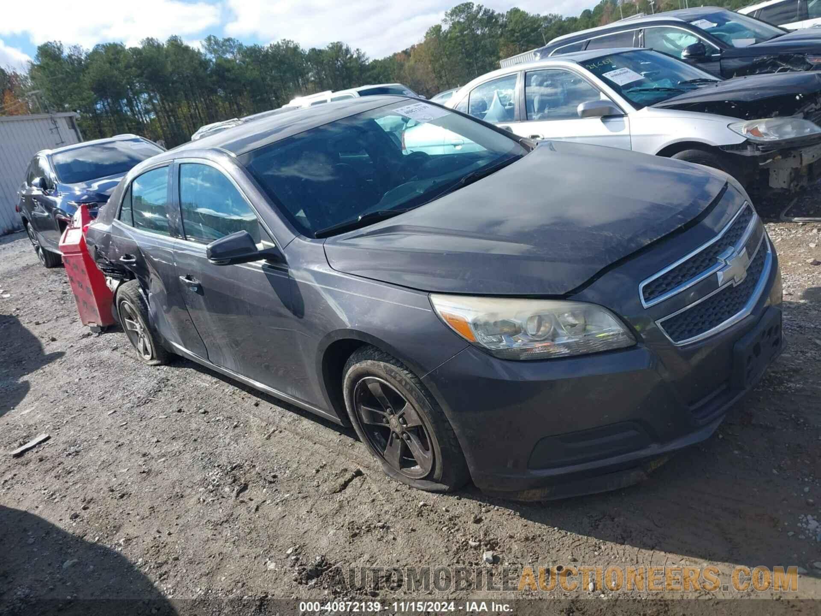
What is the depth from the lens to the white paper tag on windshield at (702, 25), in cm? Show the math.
Edge pixels: (690, 22), (717, 25)
Real span across the line of sight ≈ 36.5 cm
Apparent span = √((717 − 690)² + (25 − 22)²) = 27 px
Focal length ≈ 620 px
Distance = focal length × real span ÷ apparent span = 620 × 36.5 ÷ 27 = 838.1 cm
